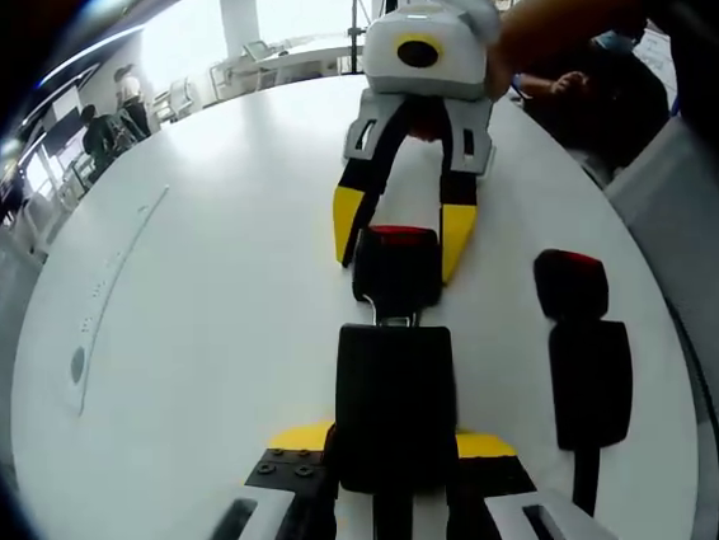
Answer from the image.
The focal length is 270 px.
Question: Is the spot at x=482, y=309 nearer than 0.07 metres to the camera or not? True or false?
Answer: False.

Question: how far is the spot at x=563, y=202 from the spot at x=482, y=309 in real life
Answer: 0.172 metres.

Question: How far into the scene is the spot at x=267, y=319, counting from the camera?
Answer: 0.161 metres.

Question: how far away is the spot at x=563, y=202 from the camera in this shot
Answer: 0.210 metres.

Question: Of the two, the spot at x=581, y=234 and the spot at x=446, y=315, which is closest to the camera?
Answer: The spot at x=446, y=315.

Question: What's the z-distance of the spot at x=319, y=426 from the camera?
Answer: 0.098 metres.

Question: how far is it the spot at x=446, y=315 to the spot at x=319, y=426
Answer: 0.095 metres.

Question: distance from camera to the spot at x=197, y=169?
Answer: 0.309 metres.

